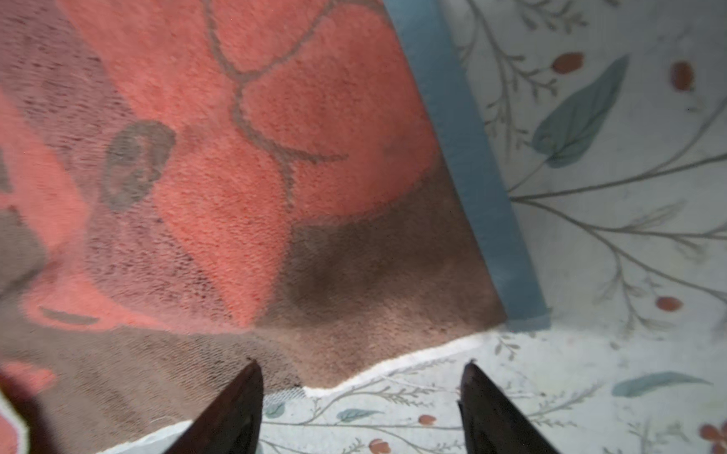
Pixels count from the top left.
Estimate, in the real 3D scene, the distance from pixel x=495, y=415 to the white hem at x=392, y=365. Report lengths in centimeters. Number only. 6.2
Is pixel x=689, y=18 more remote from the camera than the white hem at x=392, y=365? no
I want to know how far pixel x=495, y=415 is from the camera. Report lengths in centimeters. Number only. 7.3
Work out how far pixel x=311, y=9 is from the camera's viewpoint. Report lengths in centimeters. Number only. 9.0
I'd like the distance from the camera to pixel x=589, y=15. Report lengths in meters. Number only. 0.079
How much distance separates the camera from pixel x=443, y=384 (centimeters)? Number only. 12.9
